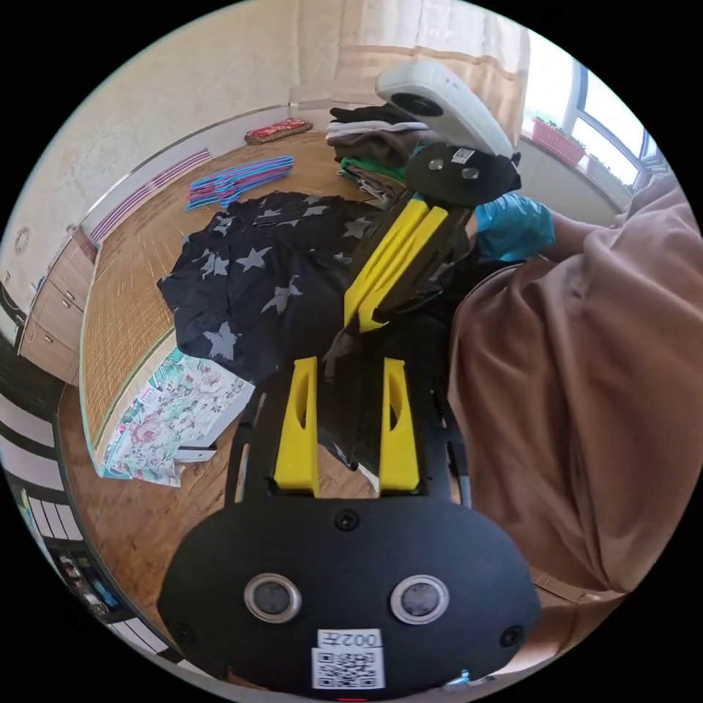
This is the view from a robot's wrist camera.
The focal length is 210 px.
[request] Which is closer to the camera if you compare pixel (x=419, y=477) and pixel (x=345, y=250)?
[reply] pixel (x=419, y=477)
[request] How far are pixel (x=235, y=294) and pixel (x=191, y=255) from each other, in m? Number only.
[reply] 0.285
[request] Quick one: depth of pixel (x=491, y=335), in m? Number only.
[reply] 0.200
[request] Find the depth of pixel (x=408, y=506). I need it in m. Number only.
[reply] 0.048
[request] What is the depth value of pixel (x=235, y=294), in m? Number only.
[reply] 0.387
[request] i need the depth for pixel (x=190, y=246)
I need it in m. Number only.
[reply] 0.459
